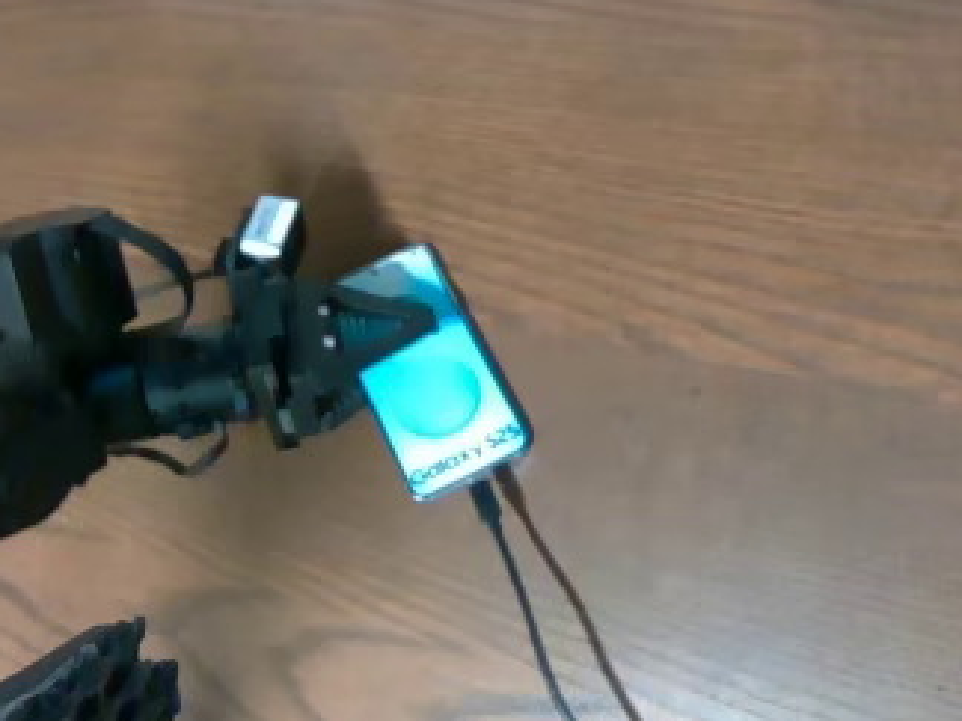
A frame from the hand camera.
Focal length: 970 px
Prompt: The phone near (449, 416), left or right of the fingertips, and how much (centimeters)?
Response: left by 8.3

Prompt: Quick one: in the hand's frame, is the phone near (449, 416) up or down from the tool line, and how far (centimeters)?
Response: down by 19.4

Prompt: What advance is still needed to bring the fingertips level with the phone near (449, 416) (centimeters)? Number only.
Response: 38.4

